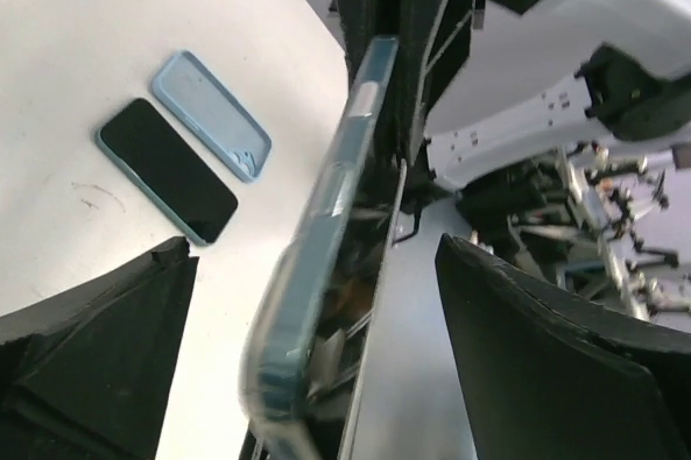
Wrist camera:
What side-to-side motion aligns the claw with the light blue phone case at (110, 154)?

With respect to the gripper tips, the lateral displacement of the light blue phone case at (110, 154) is 18.5 cm left.

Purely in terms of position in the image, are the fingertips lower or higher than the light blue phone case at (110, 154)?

The fingertips are lower in the image.

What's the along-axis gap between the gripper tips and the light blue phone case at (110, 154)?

In the gripper's forward direction, the gap from the tips to the light blue phone case at (110, 154) measures 19.5 cm.

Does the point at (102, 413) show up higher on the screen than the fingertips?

No.

